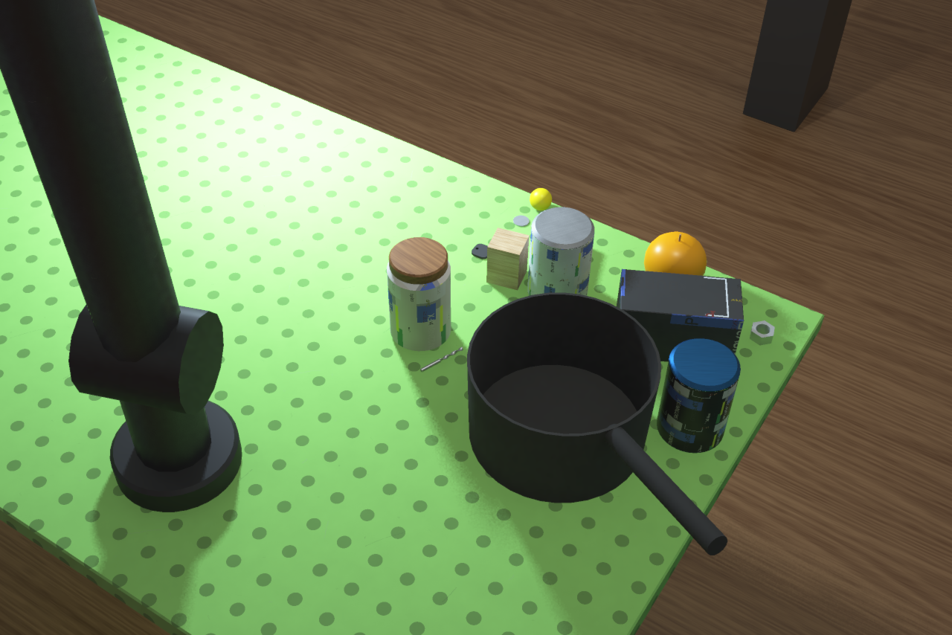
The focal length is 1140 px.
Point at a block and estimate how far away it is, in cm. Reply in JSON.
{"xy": [507, 259], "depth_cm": 138.0}
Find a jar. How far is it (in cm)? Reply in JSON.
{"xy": [419, 294], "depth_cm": 126.2}
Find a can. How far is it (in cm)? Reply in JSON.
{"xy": [560, 252], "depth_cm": 131.1}
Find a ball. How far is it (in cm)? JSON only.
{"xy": [541, 199], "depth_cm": 149.7}
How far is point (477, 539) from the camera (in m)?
1.155
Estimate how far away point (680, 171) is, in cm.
263.4
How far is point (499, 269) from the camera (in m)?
1.397
